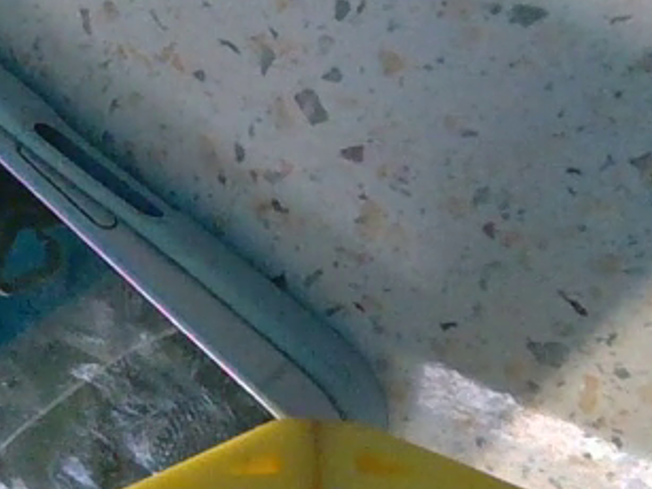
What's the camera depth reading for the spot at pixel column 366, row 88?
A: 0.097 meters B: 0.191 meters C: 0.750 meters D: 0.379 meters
A: 0.097 meters
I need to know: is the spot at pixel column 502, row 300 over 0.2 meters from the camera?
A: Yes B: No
B: No
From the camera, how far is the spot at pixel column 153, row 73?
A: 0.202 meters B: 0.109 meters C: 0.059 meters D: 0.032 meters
B: 0.109 meters
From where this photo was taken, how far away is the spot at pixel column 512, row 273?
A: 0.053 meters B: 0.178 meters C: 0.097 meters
C: 0.097 meters
